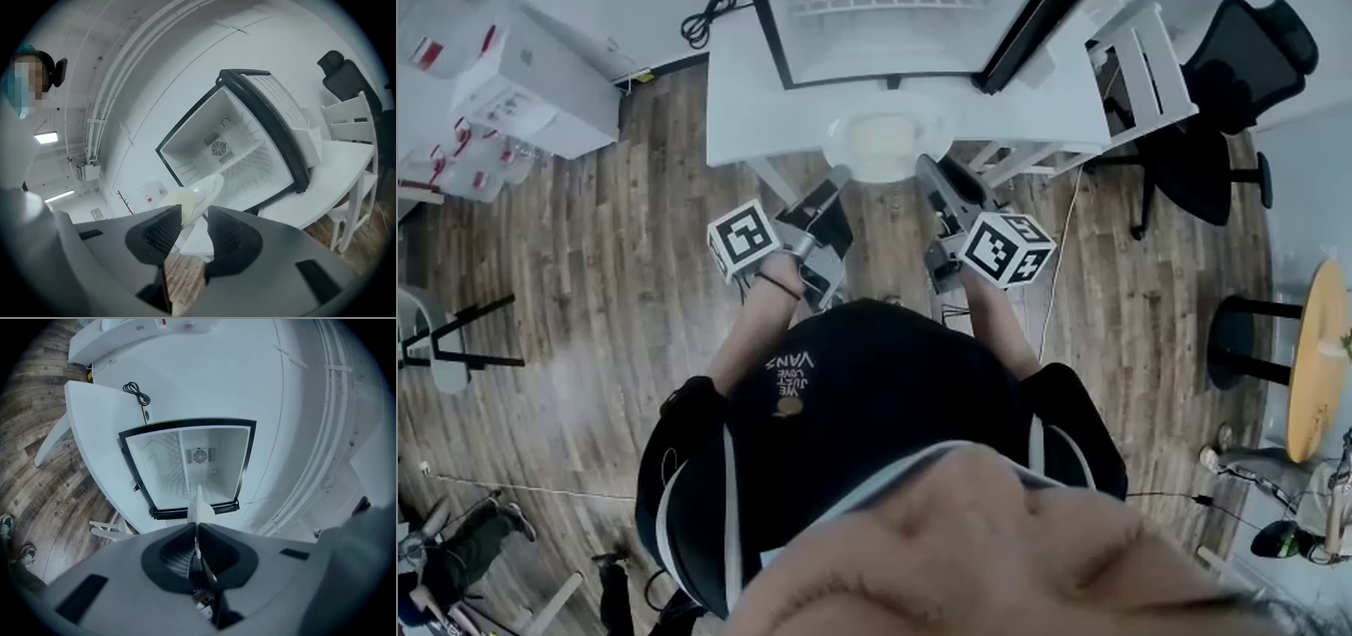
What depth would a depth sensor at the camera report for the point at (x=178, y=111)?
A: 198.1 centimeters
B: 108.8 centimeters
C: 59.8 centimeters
B
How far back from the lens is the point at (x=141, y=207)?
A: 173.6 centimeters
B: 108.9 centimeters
A
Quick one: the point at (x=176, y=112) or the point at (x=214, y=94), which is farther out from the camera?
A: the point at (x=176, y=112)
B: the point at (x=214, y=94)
A
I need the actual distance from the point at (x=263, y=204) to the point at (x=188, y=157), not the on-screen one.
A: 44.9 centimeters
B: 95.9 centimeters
A
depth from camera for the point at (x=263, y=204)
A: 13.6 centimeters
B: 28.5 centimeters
B
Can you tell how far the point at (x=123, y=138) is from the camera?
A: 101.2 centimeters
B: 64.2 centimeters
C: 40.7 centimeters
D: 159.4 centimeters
D
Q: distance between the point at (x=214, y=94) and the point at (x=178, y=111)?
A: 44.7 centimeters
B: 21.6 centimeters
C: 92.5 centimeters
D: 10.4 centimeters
C
